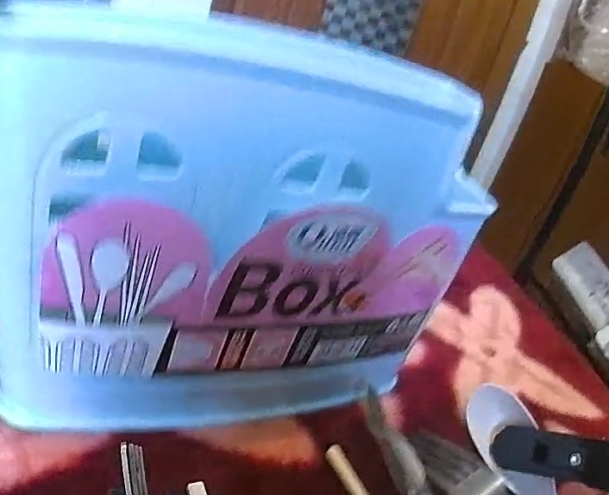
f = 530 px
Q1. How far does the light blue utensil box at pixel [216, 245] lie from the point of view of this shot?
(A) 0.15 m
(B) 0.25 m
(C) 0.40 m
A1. A

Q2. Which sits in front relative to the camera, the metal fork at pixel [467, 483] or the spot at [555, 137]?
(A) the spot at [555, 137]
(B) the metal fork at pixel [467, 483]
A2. B

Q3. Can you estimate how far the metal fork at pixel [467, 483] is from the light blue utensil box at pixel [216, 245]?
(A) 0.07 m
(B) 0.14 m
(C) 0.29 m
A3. B

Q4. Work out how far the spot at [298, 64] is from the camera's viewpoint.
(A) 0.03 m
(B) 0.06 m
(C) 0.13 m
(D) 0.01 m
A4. C

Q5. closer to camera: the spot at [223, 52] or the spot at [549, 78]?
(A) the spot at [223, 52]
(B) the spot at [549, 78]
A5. A

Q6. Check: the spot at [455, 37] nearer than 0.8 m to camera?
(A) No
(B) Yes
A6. A

